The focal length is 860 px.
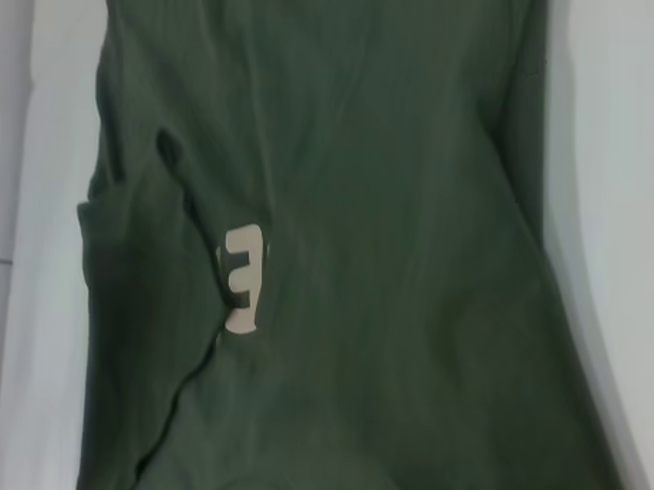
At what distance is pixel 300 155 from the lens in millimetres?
395

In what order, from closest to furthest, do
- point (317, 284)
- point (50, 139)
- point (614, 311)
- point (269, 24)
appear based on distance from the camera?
1. point (614, 311)
2. point (317, 284)
3. point (269, 24)
4. point (50, 139)

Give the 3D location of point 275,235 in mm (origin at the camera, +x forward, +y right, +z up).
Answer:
(404, -24, 5)

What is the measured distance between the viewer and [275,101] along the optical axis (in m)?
0.42

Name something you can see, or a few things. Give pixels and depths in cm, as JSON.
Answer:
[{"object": "shirt", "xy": [371, 216], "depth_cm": 33.7}]

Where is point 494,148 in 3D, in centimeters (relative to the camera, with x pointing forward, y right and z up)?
(28.3, 5.4, 3.1)

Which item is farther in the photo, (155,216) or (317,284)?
(155,216)

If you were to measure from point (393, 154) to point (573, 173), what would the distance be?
0.277 ft

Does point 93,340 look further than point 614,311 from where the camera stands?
Yes

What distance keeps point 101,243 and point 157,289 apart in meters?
0.07

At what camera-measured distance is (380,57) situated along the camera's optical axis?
35.2 centimetres

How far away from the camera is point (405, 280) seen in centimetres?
31.0

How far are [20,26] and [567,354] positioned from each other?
963 millimetres

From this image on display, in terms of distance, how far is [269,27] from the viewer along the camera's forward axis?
17.54 inches

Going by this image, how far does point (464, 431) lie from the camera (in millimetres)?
272

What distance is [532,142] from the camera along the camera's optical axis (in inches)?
10.92

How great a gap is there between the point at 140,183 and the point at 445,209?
308 millimetres

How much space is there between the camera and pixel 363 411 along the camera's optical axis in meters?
0.32
